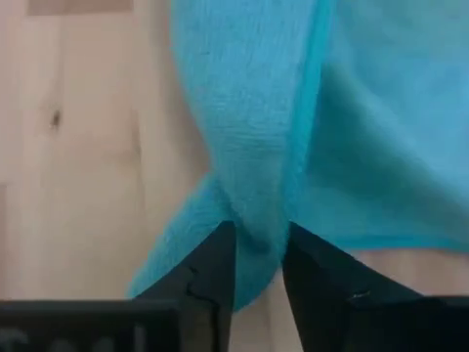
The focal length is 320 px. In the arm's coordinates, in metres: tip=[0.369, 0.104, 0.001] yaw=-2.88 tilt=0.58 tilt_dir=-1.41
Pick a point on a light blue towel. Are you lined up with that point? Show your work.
Light blue towel: pixel (363, 98)
Spot straight below the gripper: (257, 231)
Gap right in the image ≈ 0.049 m
Gap up in the image ≈ 0.056 m
Image right, in the arm's axes = (cos(yaw), sin(yaw)) = (cos(-2.88), sin(-2.88)) = (-0.966, -0.259)
Image up, in the arm's axes = (-sin(yaw), cos(yaw)) = (0.259, -0.966)
Move = gap right · image right + gap up · image up = 0.049 · (-0.966, -0.259) + 0.056 · (0.259, -0.966) = (-0.033, -0.067) m
Target = tip + move = (0.369, 0.104) + (-0.033, -0.067) = (0.336, 0.037) m
Distance to move = √((-0.033)² + (-0.067)²) = 0.075 m
Lined up (within 0.02 m)? 0.075 ≥ 0.02, so no
